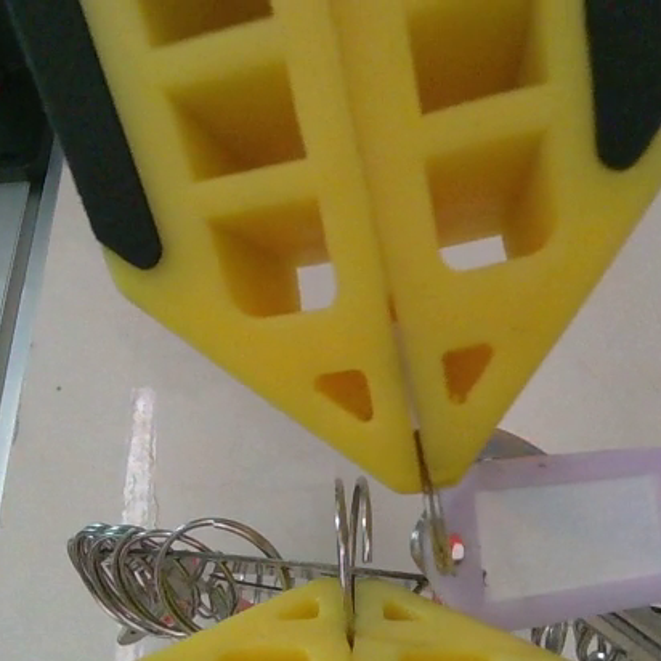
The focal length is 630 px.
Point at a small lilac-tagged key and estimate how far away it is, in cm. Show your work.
Position in the image: (591, 533)
Edges: (567, 454), (581, 617)
Size in the image = √((581 - 567)² + (617 - 454)²) = 164 px
Physical size ≈ 2.4 cm
Distance = focal length × physical size / size in the image = 630 × 2.4 / 164 = 9.2 cm
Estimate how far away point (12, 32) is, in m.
0.344
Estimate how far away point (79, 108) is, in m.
0.053
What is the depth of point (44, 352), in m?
0.301
